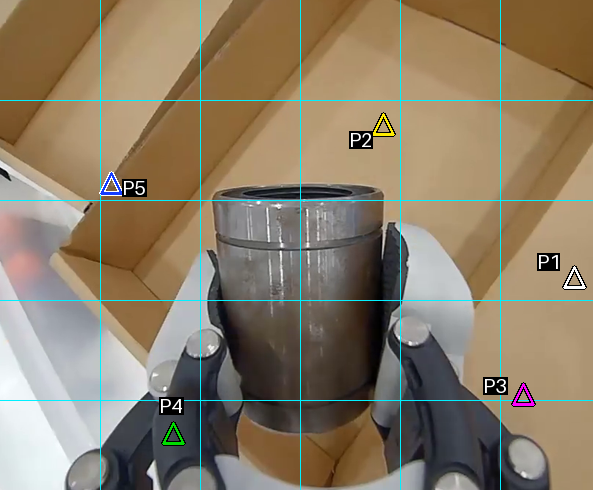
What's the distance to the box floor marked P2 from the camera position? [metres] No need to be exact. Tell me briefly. Maybe 0.26 m.
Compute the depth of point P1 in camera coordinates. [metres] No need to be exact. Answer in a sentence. It's about 0.14 m away.
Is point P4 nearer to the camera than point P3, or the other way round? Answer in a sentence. The closer one is point P4.
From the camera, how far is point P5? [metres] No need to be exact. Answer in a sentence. I'd estimate 0.23 m.
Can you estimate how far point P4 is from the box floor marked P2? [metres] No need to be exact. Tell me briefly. Just about 0.24 m.
